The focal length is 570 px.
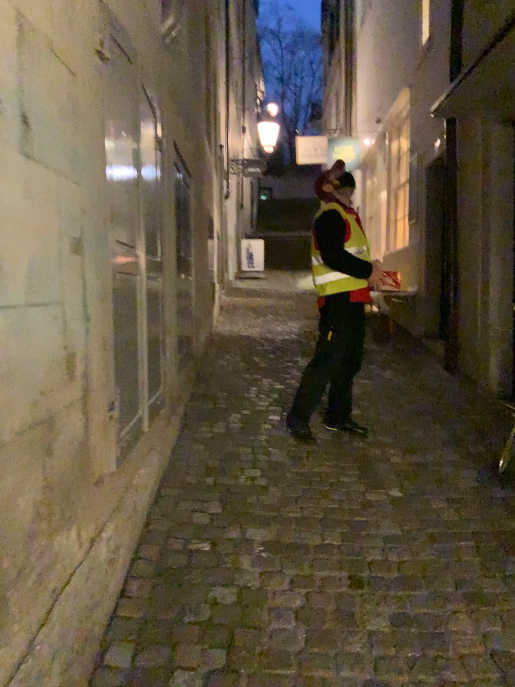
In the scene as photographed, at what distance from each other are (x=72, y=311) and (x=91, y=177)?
1.47ft

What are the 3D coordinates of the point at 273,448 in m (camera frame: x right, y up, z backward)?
(0.10, -0.67, -3.40)

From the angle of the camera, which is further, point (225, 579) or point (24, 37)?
point (225, 579)

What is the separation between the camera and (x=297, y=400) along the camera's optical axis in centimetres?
363

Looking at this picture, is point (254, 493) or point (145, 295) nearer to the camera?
point (145, 295)

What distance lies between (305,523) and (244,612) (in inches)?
26.5

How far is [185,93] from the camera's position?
3.99 metres

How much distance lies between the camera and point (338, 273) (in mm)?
3453

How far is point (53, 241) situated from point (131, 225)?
3.01ft

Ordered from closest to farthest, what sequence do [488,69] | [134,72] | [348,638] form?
1. [348,638]
2. [134,72]
3. [488,69]

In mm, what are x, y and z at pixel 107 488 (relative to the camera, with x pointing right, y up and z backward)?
(-496, -507, -1892)

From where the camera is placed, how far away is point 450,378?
193 inches

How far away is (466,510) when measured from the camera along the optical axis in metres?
2.65

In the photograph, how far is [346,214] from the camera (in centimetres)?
348

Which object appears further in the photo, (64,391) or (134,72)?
(134,72)

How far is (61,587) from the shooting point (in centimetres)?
141

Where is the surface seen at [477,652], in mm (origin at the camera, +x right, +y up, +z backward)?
(690, -986, -1774)

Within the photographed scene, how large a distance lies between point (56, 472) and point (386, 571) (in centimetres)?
138

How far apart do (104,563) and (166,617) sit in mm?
291

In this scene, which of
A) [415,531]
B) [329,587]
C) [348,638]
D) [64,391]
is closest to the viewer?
[64,391]

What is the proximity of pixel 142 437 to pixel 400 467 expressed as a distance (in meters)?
1.49

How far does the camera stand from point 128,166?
2.23m

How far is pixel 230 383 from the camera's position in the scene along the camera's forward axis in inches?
185
